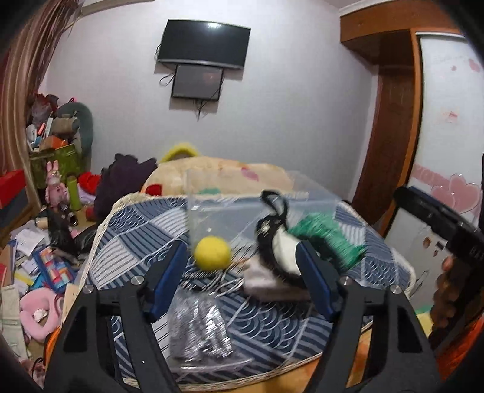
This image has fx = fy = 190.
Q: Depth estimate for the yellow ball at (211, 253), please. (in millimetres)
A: 215 mm.
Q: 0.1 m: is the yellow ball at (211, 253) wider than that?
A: No.
